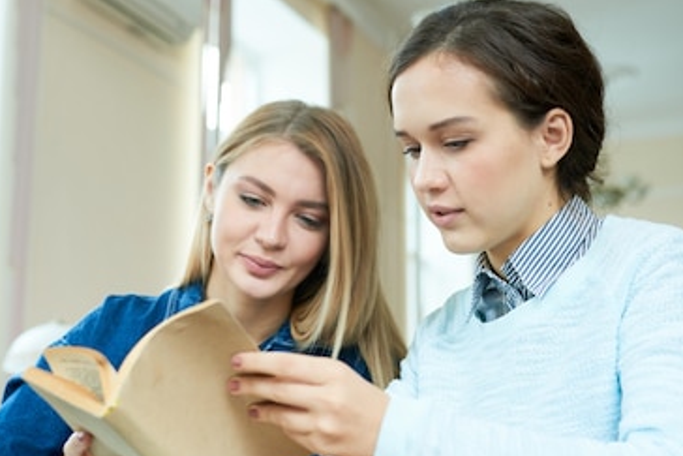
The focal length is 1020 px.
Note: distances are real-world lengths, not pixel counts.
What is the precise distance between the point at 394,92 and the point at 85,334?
73cm

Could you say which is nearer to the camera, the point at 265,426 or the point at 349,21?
the point at 265,426

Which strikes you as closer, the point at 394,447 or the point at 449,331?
the point at 394,447

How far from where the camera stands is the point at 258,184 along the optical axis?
5.00 feet

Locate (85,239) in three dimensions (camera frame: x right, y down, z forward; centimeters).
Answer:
(-92, 4, 362)

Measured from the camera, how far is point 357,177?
1.56 meters

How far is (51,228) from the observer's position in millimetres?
3464

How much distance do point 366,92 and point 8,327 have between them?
342 centimetres

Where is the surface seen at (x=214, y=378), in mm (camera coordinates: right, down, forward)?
(-101, 120, 812)

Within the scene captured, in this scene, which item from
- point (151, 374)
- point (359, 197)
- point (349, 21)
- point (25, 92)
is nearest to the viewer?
point (151, 374)

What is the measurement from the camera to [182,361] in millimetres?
779

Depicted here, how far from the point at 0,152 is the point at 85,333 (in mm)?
1748

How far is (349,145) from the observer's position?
158cm

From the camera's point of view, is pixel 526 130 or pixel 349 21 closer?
pixel 526 130

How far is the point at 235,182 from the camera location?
1550mm

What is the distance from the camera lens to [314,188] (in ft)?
4.98

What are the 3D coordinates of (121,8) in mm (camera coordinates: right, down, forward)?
(-825, -821, 3802)

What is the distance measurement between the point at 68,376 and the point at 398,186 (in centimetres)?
568

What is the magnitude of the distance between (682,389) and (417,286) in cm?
595

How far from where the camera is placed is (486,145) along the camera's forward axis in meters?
1.16

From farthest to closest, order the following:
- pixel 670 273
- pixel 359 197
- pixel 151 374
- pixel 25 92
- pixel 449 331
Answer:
pixel 25 92 → pixel 359 197 → pixel 449 331 → pixel 670 273 → pixel 151 374

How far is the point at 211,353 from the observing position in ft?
2.61

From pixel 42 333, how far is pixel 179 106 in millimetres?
1686
